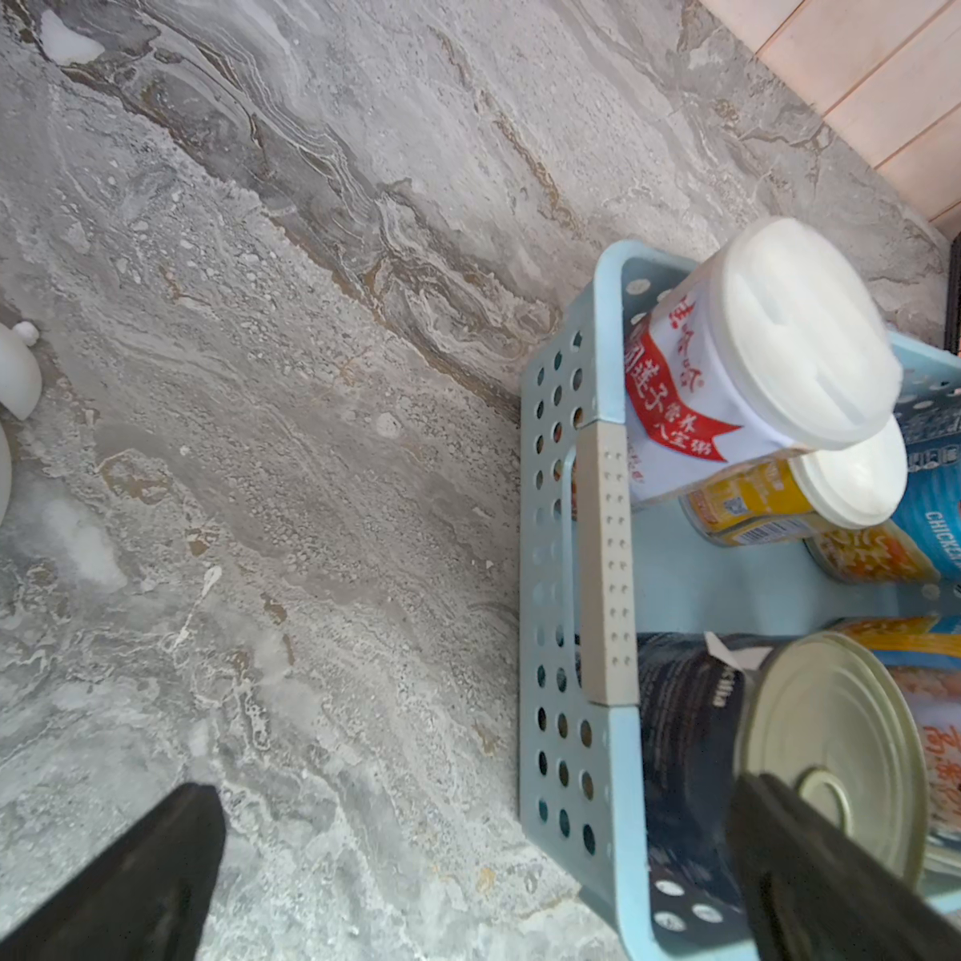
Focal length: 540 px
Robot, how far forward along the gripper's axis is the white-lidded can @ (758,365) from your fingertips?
About 7.6cm along the axis.
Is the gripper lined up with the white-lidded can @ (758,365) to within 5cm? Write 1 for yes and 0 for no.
0
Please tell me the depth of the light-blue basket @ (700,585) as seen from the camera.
Roughly 27.3cm.
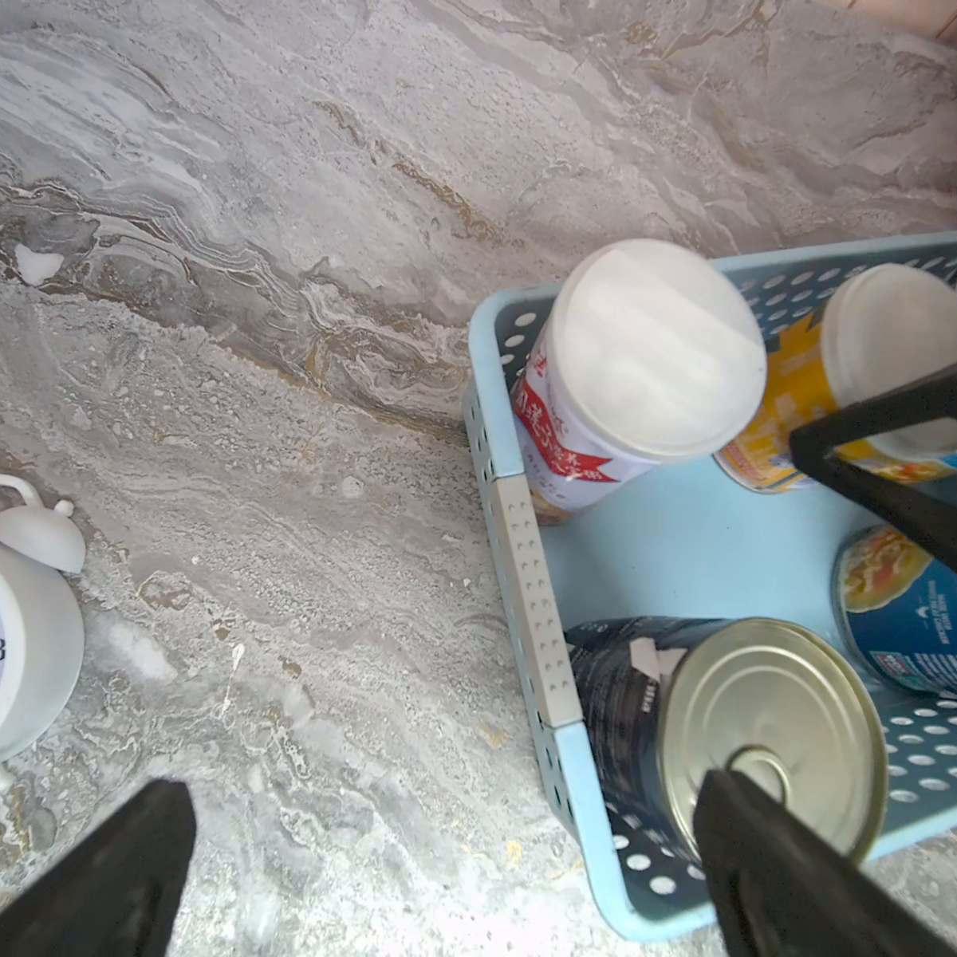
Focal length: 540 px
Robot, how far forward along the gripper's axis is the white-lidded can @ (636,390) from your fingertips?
About 8.6cm along the axis.
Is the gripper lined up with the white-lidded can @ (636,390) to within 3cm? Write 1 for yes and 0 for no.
0
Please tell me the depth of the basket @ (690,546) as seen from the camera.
Roughly 27.7cm.
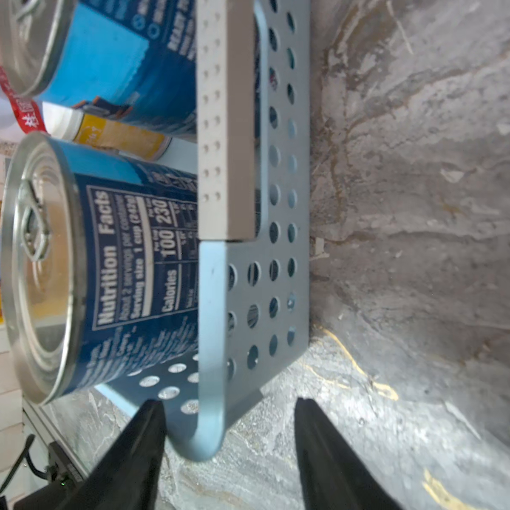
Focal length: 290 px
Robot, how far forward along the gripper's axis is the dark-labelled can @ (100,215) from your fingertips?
About 2.6cm along the axis.
